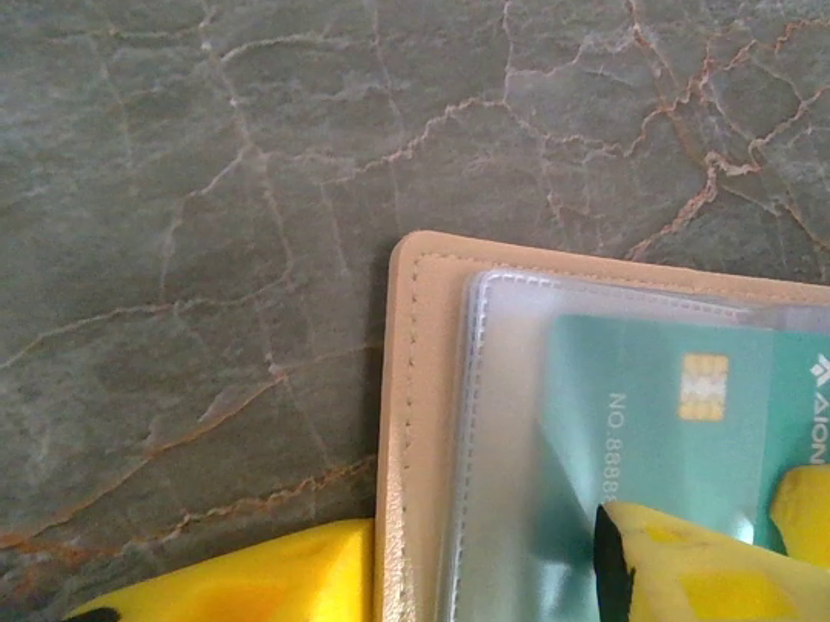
[request] Was the camera aimed too far left to have the teal credit card near (x=684, y=420) centred?
[reply] yes
[request] If you covered the right half of this photo with your hand, would most of the teal credit card near (x=684, y=420) still be visible?
[reply] no
